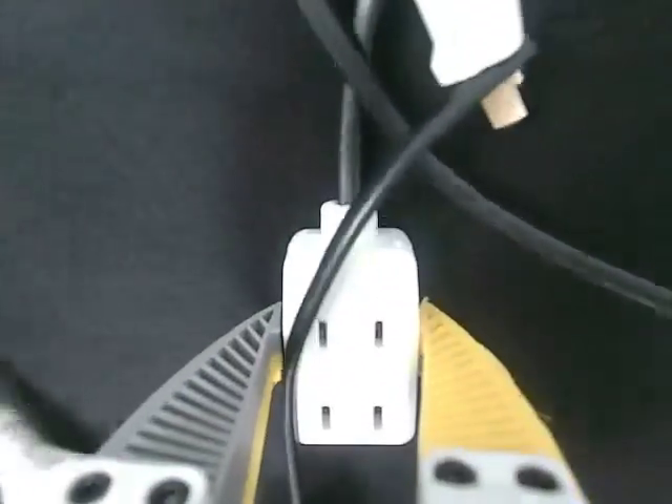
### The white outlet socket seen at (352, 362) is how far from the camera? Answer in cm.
About 10.7 centimeters.

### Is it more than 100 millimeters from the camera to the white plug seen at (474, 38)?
Nope.

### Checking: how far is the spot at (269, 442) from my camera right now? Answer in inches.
The depth is 5.5 inches.

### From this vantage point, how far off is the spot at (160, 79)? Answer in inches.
The depth is 4.0 inches.

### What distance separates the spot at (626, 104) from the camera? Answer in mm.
104 millimeters from the camera.

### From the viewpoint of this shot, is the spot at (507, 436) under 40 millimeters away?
Nope.

